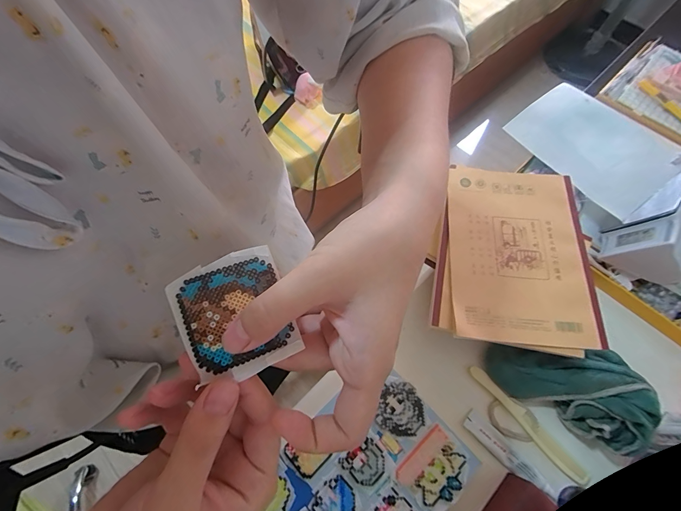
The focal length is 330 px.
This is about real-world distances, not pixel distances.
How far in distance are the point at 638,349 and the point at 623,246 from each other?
17.9 cm

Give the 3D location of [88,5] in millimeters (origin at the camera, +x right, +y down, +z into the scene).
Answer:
(-97, -97, 126)

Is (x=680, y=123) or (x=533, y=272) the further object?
(x=680, y=123)

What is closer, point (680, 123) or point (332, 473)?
point (332, 473)

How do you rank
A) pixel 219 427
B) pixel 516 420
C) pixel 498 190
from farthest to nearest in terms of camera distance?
pixel 498 190 > pixel 516 420 > pixel 219 427

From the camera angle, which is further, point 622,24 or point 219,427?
point 622,24

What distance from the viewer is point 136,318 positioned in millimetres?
246

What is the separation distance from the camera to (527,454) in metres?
0.424

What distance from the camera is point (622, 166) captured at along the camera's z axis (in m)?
0.524

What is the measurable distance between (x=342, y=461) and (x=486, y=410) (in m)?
0.204

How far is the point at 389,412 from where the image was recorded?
16.65 inches

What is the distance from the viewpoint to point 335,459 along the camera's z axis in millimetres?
405

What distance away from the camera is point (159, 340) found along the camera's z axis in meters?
0.262

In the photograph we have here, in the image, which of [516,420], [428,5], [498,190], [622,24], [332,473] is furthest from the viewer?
[622,24]

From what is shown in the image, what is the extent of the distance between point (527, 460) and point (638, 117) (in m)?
0.669

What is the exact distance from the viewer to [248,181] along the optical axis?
0.225 m

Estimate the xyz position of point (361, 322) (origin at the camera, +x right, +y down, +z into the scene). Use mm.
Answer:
(10, 30, 148)

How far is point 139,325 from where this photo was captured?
0.250m

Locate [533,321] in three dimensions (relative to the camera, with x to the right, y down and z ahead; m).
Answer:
(0.248, 0.085, 0.420)

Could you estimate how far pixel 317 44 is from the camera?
0.231m

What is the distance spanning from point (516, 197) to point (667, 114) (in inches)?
17.36

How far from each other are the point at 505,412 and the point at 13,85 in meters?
0.549

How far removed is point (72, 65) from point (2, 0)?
0.024 meters
